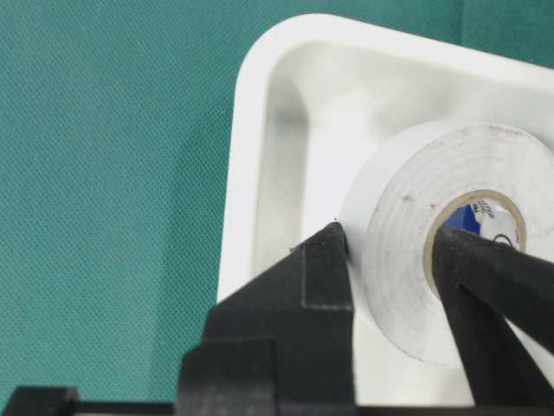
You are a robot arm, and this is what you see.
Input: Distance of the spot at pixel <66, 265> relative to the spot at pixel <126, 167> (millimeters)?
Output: 41 millimeters
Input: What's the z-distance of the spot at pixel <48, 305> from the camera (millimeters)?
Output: 196 millimeters
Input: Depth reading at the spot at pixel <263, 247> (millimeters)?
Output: 219 millimeters
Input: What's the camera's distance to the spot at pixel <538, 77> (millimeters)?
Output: 213 millimeters
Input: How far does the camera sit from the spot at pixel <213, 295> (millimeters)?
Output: 216 millimeters
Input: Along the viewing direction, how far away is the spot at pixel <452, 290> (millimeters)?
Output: 141 millimeters
